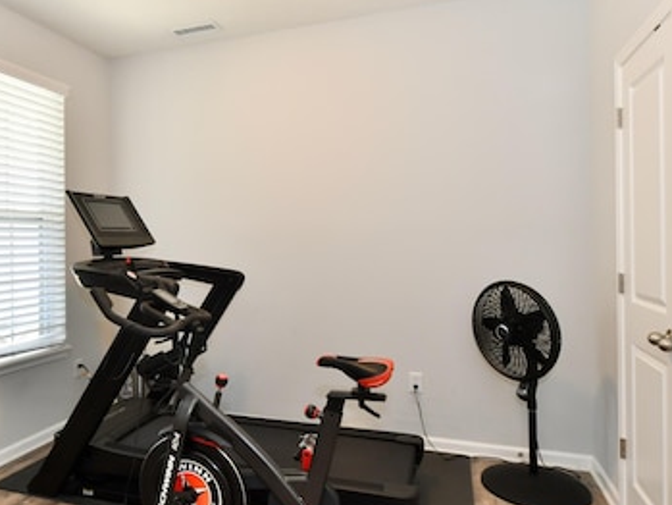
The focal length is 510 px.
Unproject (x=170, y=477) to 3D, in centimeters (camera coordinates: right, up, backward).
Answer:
(-62, -83, -182)

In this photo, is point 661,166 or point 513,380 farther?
point 513,380

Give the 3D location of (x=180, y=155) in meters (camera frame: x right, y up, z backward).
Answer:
(-1.21, 0.74, -3.78)

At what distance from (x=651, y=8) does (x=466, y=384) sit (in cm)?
213

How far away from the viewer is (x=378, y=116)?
3446mm

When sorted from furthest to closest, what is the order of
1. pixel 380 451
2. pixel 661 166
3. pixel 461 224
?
pixel 461 224 → pixel 380 451 → pixel 661 166

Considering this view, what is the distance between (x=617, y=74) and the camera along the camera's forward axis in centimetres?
262

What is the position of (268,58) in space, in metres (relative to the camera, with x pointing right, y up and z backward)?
(-0.50, 1.38, -3.61)

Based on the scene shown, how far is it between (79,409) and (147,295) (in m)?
1.04

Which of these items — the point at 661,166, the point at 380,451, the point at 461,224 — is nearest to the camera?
the point at 661,166

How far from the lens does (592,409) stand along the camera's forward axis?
315 cm

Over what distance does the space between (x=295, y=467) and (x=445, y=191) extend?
74.2 inches

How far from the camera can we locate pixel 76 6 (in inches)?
119

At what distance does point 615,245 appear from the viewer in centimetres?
272

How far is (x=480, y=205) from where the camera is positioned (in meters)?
3.32

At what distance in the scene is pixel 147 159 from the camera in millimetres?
3831

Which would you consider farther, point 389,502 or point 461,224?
point 461,224

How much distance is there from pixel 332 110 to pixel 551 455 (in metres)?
2.52

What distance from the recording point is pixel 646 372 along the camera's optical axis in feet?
7.50

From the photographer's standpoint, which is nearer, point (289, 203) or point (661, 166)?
point (661, 166)

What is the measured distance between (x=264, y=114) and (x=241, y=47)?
0.53 meters

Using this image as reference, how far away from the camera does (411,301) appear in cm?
340

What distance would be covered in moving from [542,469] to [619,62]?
7.11 feet
